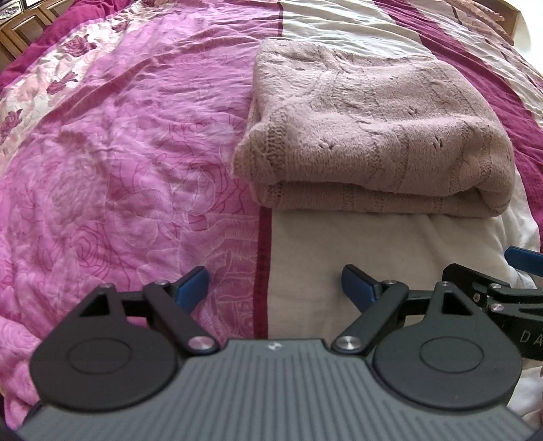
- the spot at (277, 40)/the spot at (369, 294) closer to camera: spot at (369, 294)
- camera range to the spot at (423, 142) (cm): 13.0
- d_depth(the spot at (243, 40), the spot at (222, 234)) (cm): 19.6
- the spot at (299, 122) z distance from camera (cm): 13.2
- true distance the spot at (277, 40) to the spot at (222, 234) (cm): 21.1
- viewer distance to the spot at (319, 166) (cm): 12.5
